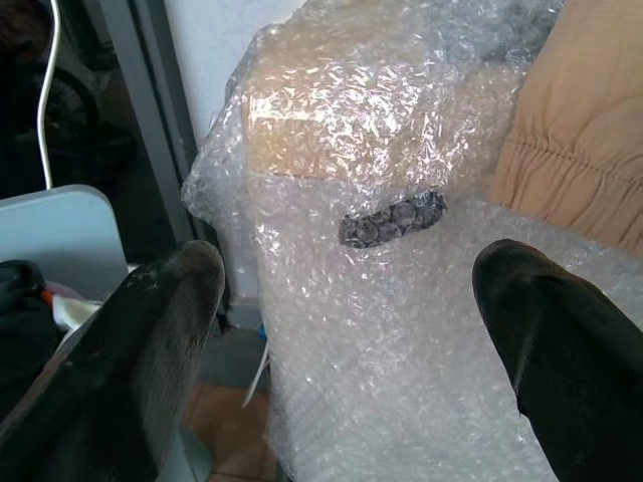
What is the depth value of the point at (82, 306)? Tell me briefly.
0.349 metres.
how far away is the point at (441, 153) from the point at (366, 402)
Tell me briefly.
Around 0.165 metres, point to point.
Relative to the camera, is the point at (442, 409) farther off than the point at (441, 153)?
yep
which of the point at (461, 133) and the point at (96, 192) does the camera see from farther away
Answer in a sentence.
I think the point at (96, 192).
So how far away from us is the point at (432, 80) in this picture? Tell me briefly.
Maybe 0.181 metres.
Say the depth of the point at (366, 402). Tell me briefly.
Close to 0.263 metres.
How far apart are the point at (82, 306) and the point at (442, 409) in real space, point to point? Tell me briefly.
Estimated: 0.301 metres.
